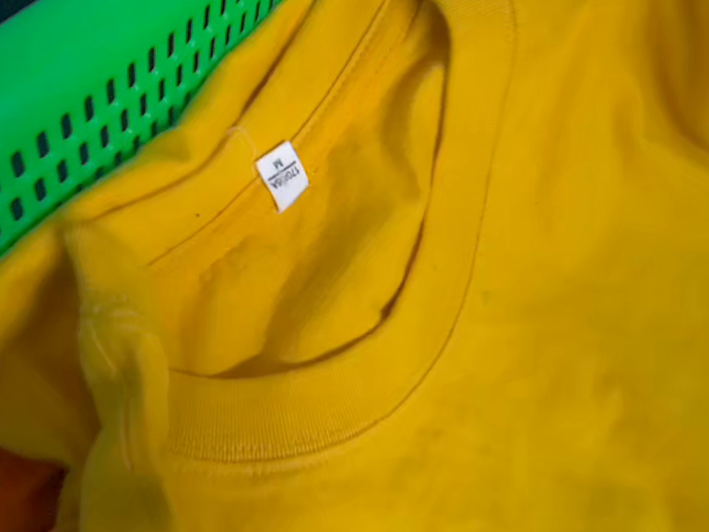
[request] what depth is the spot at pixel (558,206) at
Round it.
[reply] The camera sees the spot at pixel (558,206) at a depth of 24 cm.
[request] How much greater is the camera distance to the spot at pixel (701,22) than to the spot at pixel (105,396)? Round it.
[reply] The depth of the spot at pixel (701,22) minus the depth of the spot at pixel (105,396) comes out to 7 cm.
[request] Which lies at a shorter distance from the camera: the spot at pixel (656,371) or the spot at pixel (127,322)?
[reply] Of the two, the spot at pixel (656,371) and the spot at pixel (127,322), the one nearest the camera is the spot at pixel (127,322).
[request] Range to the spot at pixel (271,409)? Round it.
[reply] From where the picture was taken, the spot at pixel (271,409) is about 18 cm away.
